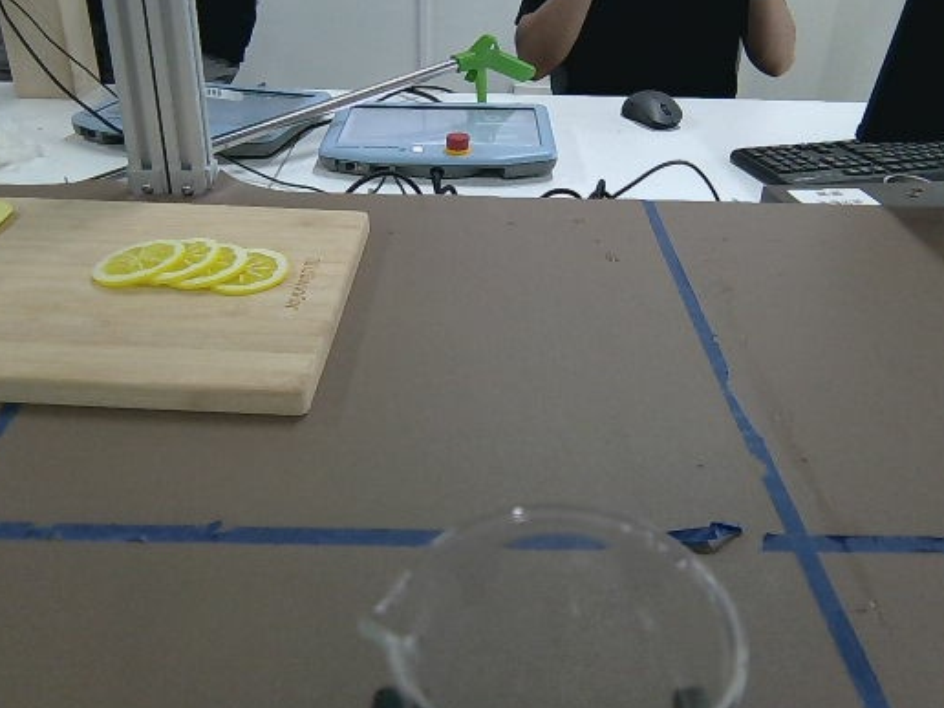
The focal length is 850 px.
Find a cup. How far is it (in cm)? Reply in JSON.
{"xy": [544, 610], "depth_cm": 34.6}
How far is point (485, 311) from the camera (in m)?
0.557
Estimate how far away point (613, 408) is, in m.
0.469
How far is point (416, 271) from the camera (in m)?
0.604
